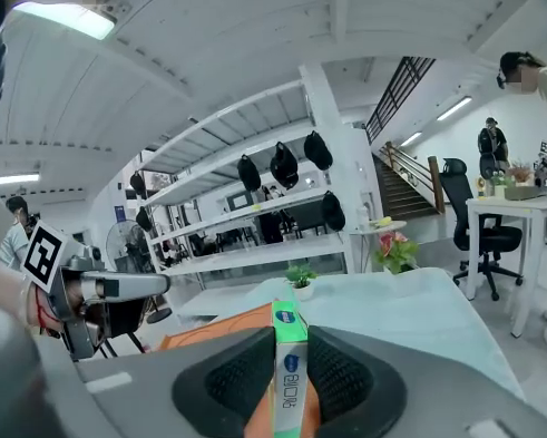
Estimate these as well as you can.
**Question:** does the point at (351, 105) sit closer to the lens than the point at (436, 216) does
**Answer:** No

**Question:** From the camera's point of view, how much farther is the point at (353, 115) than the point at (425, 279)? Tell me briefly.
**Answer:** 6.07 m.

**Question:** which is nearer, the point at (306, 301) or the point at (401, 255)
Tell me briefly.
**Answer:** Going with the point at (401, 255).

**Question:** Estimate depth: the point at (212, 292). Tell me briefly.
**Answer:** Roughly 2.02 m from the viewpoint.

